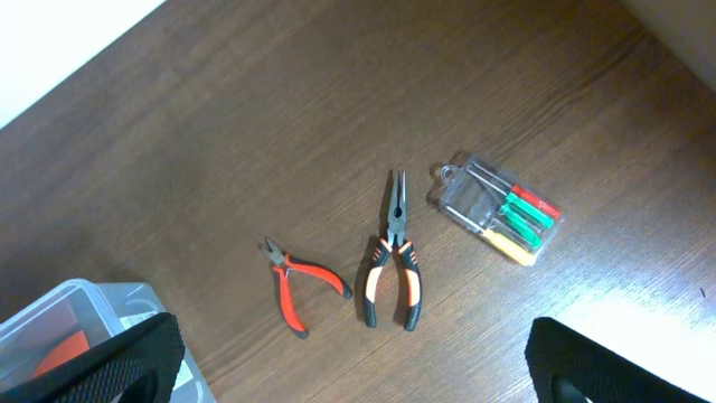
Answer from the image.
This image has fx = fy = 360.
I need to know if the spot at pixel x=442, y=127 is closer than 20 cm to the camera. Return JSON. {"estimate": false}
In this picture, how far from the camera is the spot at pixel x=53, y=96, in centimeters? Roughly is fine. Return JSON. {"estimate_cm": 46}
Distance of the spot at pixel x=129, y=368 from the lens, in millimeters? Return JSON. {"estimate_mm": 74}
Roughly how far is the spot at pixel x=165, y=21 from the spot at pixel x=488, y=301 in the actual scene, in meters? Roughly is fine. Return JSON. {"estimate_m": 0.51}
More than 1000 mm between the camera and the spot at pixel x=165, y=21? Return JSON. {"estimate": false}
